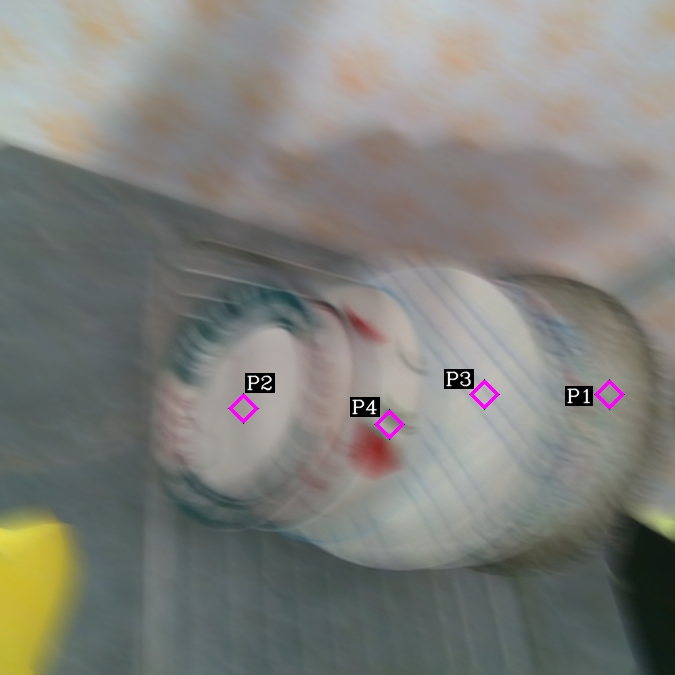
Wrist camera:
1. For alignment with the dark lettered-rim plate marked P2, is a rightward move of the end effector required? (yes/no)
no
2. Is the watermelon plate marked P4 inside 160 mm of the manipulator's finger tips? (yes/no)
no
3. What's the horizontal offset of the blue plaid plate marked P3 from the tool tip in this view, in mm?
right 108
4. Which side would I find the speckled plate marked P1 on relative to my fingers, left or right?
right
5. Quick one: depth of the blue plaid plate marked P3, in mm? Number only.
422
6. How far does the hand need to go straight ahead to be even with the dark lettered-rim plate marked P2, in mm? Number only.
280
